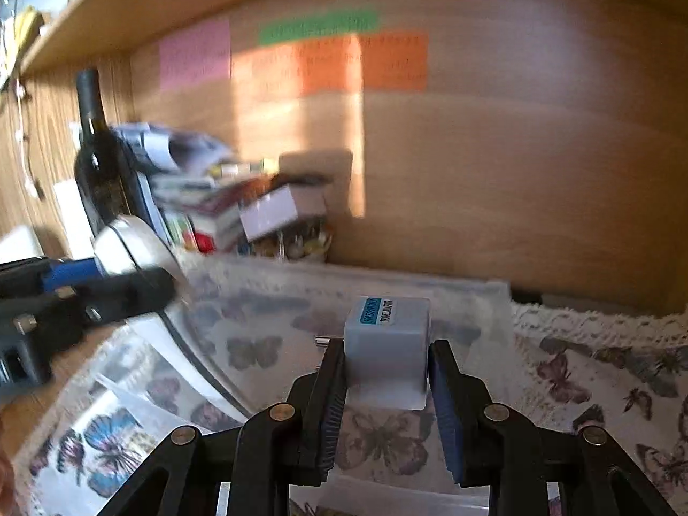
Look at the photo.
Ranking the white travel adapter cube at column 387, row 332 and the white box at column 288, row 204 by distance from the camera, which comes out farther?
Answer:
The white box.
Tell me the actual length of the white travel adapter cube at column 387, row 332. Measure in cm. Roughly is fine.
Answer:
4 cm.
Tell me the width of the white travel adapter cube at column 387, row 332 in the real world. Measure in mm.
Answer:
27 mm.
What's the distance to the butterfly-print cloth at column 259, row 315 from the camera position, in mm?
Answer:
306 mm.
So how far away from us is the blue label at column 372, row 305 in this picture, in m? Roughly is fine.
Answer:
0.12 m.
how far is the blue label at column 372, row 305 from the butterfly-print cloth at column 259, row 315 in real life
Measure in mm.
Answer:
227 mm.
